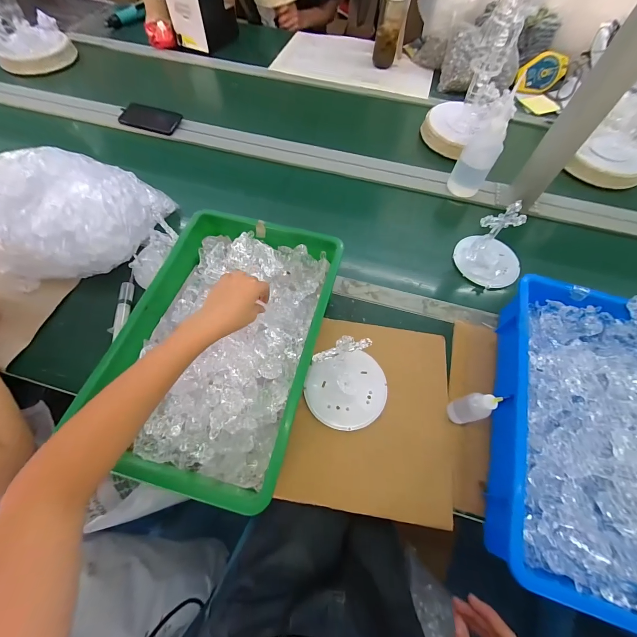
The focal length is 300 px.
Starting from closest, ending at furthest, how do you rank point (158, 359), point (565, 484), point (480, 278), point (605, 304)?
point (158, 359)
point (565, 484)
point (605, 304)
point (480, 278)

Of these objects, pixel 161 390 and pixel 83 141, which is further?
pixel 83 141

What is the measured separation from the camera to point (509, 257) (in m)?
0.611

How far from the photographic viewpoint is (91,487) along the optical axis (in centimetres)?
26.5

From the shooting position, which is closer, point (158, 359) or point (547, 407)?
point (158, 359)

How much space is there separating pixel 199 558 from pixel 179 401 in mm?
737

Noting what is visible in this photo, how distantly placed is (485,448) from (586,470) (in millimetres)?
114

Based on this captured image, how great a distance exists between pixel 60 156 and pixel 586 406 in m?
0.890

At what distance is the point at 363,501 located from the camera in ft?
1.407

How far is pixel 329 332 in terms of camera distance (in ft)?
1.720

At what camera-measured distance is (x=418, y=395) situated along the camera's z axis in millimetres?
479

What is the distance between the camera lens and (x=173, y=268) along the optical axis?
0.495 m

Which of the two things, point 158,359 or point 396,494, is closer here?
point 158,359

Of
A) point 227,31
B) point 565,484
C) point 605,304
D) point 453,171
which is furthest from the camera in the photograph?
point 227,31

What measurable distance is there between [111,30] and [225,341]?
1.352m

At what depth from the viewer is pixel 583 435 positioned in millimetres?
387

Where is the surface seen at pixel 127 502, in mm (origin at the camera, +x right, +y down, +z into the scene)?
(-359, 345, 558)

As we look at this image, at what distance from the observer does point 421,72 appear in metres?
0.991

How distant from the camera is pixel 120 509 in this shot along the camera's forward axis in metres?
0.552

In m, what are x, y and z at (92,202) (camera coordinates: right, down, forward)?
(-0.360, -0.185, 0.474)

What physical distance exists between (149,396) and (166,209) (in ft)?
1.546

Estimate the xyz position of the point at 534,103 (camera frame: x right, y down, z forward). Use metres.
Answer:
(0.683, -0.679, 0.938)

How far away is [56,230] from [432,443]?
67.7cm
